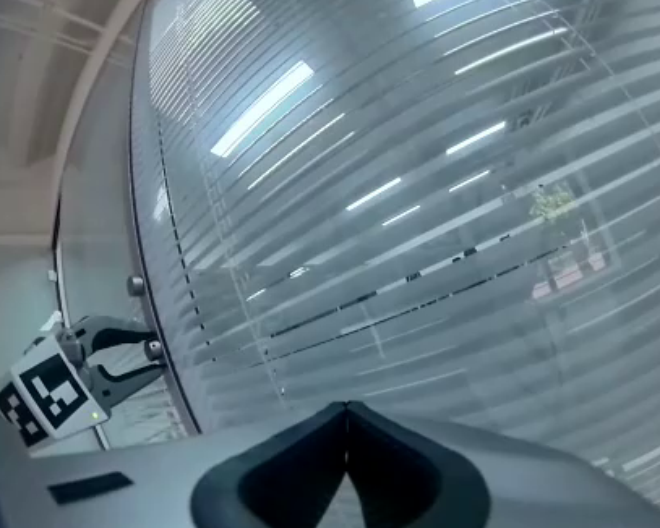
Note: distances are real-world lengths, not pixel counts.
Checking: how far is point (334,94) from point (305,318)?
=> 17.5 cm.
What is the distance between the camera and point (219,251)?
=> 23.2 cm.
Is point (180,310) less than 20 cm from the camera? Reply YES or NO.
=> NO.
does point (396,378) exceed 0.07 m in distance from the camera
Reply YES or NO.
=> YES.
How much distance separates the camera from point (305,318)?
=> 18.1 cm.
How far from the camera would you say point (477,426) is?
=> 12.0 cm.
